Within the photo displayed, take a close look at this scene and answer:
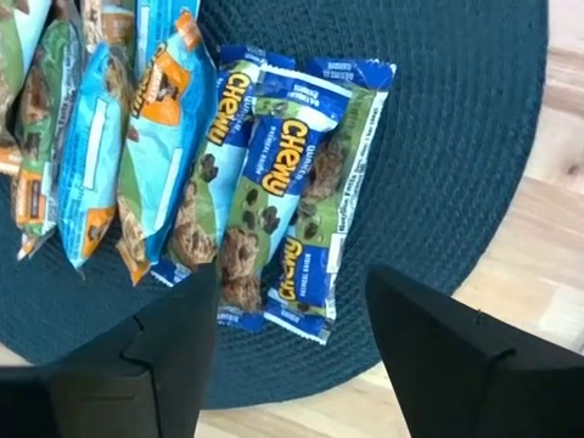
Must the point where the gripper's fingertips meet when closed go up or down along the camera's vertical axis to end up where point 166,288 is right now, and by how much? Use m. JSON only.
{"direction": "down", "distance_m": 0.023}

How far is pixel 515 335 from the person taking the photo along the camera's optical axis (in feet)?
0.233

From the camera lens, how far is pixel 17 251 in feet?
0.759

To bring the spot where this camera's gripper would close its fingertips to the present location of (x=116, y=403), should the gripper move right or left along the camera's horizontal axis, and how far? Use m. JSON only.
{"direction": "left", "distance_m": 0.023}

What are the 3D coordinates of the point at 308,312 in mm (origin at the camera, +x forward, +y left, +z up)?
(201, -8, -47)

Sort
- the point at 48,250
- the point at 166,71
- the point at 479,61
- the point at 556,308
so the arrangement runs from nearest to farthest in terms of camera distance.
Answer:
1. the point at 166,71
2. the point at 479,61
3. the point at 556,308
4. the point at 48,250

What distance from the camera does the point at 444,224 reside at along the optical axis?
201mm

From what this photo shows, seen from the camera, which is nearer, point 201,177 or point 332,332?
point 201,177

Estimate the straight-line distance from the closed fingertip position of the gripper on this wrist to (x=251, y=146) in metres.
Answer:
0.088

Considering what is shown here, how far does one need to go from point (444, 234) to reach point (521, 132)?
0.058 meters

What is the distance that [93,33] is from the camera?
17.5 cm

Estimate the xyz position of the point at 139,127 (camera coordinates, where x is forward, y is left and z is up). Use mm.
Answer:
(170, 67, 40)

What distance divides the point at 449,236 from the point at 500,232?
0.99 inches

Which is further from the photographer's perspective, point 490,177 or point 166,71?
point 490,177

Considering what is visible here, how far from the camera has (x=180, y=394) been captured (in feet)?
0.233

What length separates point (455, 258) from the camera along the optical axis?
205mm

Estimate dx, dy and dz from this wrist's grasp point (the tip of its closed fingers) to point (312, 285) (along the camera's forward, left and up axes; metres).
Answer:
(0.084, -0.007, -0.014)

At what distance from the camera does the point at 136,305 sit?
0.759 ft

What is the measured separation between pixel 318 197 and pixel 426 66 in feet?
0.255

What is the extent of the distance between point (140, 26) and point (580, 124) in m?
0.205

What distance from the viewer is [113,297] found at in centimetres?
23.2

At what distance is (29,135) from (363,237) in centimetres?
17.7

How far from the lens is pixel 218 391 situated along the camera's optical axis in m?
0.237

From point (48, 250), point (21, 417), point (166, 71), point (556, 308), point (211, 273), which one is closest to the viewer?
point (21, 417)

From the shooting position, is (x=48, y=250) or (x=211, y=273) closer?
(x=211, y=273)

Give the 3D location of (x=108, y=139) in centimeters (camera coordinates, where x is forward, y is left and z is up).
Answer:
(17.2, 8.3, 3.6)

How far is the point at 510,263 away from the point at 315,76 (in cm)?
13.4
